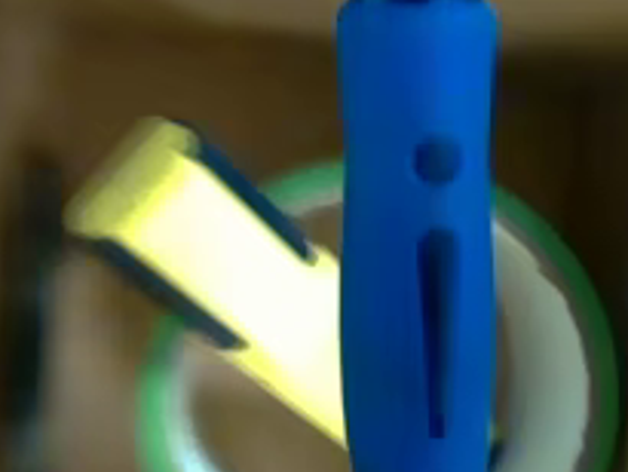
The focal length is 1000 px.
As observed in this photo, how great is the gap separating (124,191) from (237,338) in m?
0.030

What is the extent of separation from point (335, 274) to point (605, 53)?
0.075 meters

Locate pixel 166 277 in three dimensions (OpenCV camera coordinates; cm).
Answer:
(-2.2, 0.7, 15.4)

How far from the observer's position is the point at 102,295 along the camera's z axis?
22.5cm

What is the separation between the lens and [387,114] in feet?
0.235

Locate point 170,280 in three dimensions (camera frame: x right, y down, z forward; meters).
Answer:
(-0.021, 0.007, 0.155)

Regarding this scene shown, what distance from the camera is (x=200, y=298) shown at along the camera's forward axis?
0.158 meters

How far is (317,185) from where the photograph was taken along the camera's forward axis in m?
0.176

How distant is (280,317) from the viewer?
0.535 ft

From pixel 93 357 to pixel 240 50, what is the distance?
0.075m

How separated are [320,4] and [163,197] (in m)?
0.059

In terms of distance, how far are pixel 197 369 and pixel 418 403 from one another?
0.156m

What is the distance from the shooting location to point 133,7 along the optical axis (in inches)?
7.95

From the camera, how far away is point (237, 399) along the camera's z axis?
22.7 centimetres

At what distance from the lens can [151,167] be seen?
0.150 m

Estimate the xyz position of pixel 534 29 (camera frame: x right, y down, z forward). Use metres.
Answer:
(0.041, -0.038, 0.184)

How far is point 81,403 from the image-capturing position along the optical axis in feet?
0.736
